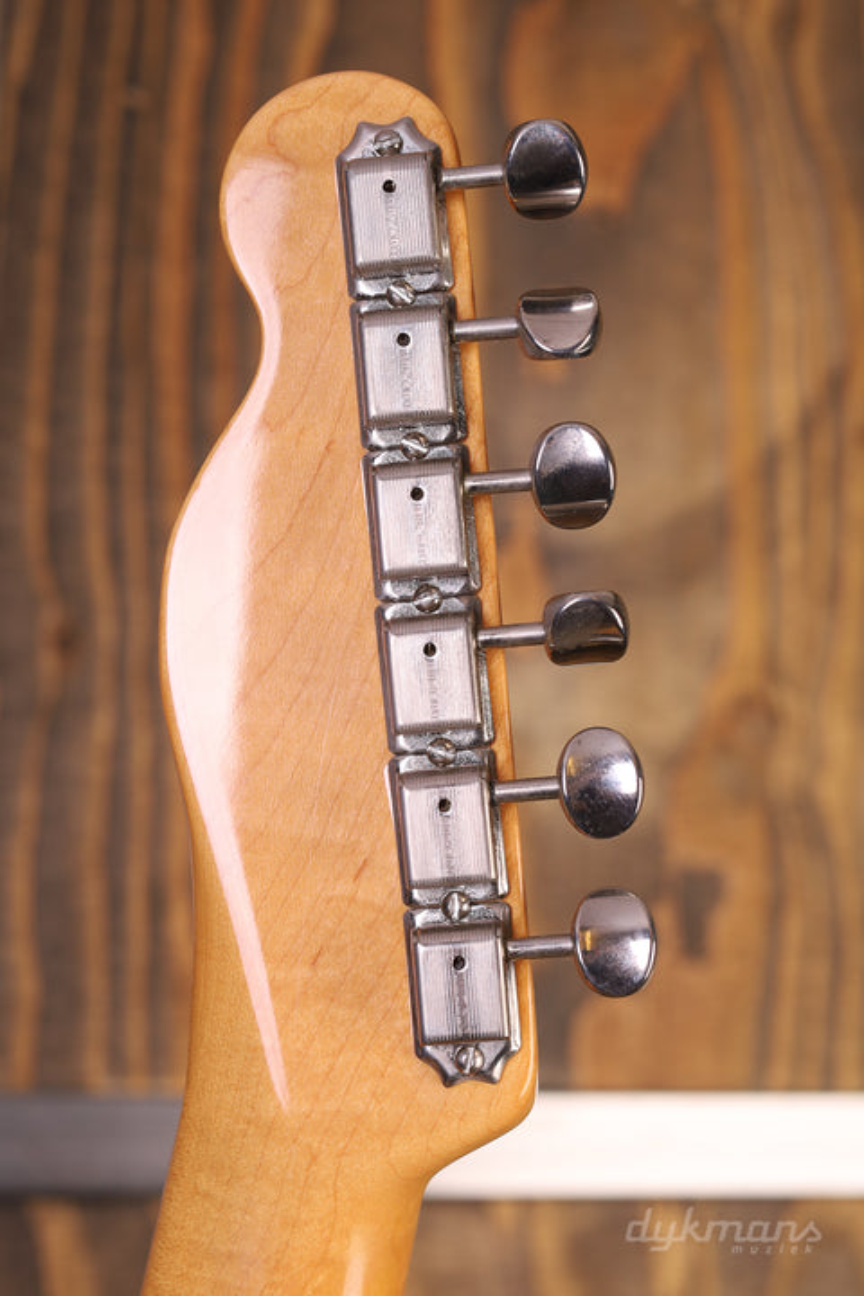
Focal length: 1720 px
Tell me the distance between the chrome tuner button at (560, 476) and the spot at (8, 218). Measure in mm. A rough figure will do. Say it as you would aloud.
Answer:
two hundred one millimetres
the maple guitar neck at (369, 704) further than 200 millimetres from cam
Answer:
yes
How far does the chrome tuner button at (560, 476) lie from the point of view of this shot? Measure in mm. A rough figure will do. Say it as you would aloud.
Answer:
two hundred fifty-five millimetres
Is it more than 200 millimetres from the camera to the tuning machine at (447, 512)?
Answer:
yes
